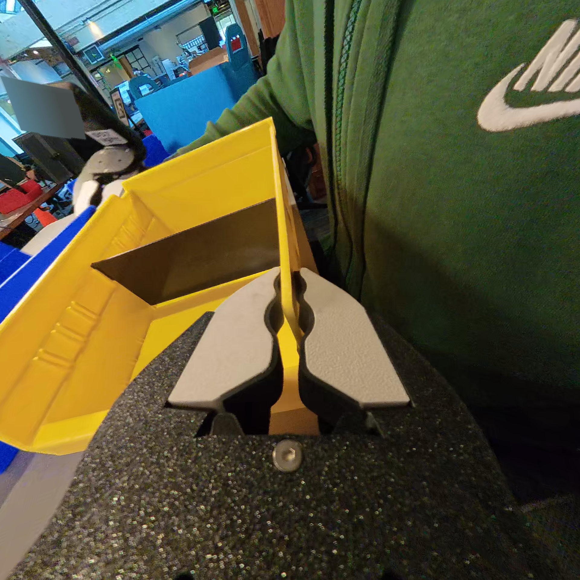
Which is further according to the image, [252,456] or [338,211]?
[338,211]

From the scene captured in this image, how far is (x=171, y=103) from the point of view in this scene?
841 millimetres

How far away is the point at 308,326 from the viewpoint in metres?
0.096

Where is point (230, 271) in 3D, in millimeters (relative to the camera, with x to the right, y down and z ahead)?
(-63, -20, 259)

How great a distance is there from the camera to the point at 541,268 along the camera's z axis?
12.4cm

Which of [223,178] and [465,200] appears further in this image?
[223,178]

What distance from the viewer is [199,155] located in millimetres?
296

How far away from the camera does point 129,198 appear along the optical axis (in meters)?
0.310

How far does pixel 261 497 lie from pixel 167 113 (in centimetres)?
114.8

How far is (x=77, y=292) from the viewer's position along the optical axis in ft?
0.713

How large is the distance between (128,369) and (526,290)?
12.31 inches

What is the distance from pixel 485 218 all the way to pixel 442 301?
0.067 meters

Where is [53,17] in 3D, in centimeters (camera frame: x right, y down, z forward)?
(-407.7, -469.6, 419.1)

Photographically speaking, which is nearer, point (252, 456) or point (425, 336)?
point (252, 456)

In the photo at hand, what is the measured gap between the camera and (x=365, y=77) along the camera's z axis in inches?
6.69

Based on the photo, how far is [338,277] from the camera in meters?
0.307
